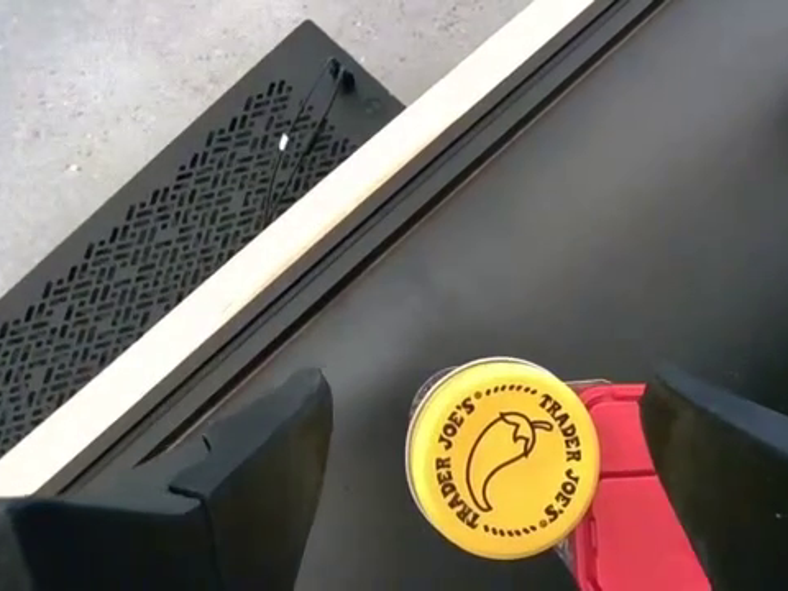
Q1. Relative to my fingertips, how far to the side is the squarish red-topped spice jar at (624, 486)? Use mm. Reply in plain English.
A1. Roughly 45 millimeters right.

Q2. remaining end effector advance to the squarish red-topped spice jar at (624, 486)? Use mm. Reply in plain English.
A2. Still 32 millimeters.

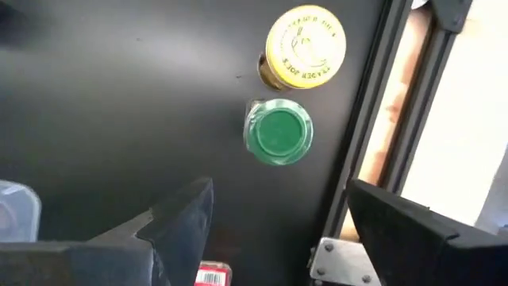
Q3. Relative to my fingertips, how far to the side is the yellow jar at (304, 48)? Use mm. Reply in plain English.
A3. Roughly 20 millimeters right.

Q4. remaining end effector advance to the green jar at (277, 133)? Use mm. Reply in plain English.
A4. Still 70 millimeters.

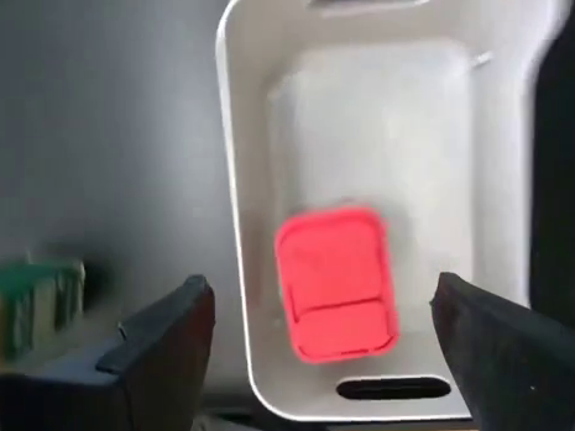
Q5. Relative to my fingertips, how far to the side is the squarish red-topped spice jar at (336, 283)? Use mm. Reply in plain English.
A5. Roughly 11 millimeters right.

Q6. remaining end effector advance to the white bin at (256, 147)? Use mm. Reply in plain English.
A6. Still 145 millimeters.

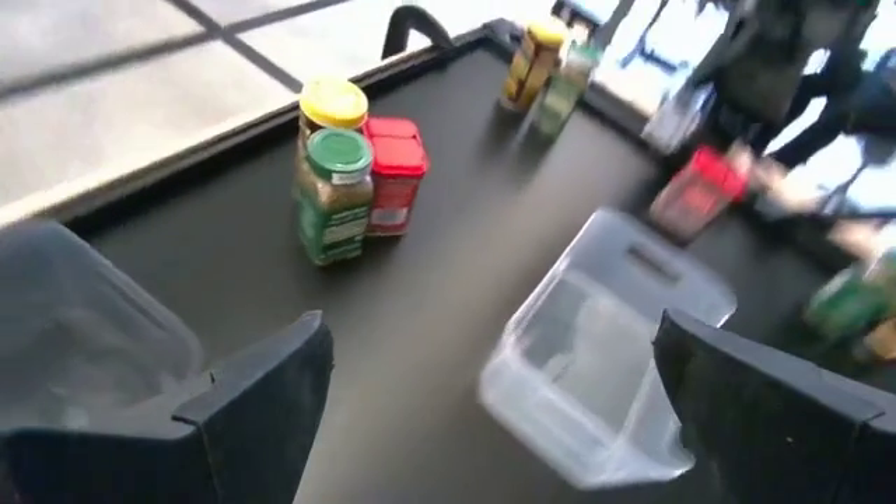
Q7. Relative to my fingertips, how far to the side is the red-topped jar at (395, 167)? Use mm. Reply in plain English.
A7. Roughly 56 millimeters left.

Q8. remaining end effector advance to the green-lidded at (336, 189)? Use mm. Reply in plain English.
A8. Still 216 millimeters.

